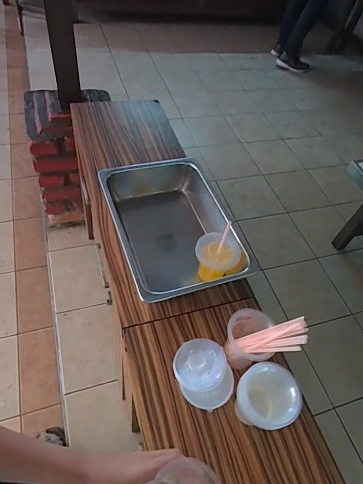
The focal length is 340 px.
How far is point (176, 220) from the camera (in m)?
0.748
